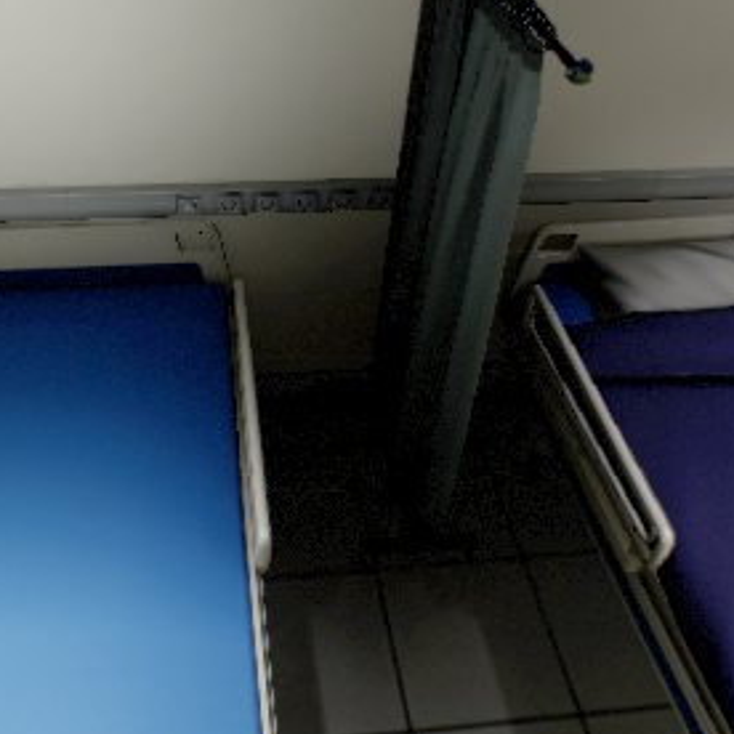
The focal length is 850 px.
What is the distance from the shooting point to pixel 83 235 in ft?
8.83

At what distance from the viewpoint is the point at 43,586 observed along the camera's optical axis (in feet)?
7.07

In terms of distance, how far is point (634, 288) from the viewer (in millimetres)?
2912

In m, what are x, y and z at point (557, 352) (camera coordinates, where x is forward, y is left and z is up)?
(2.86, -0.60, 0.07)

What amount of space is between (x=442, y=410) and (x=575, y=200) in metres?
1.00

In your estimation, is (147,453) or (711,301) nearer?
(147,453)

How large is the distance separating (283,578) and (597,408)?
114cm

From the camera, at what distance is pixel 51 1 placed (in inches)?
85.0

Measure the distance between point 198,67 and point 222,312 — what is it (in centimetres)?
82

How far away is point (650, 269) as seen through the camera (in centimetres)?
292

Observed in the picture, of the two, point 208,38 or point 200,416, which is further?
point 200,416

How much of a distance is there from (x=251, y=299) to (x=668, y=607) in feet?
5.28

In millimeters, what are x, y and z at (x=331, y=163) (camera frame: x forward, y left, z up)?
(2728, 123, 677)

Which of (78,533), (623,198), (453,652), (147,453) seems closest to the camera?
(78,533)

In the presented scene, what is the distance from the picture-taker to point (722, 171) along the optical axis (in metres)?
3.04

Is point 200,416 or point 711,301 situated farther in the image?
point 711,301

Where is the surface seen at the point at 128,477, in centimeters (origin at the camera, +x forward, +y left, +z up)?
(238, 67, -29)

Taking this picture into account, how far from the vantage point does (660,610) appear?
244cm

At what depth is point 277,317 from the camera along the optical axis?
3.18m

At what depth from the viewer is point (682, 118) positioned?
2865mm

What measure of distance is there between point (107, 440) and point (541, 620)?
1477 mm

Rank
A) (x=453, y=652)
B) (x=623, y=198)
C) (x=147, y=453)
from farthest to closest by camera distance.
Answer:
(x=623, y=198) → (x=453, y=652) → (x=147, y=453)

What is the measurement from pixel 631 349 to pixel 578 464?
1.31 feet
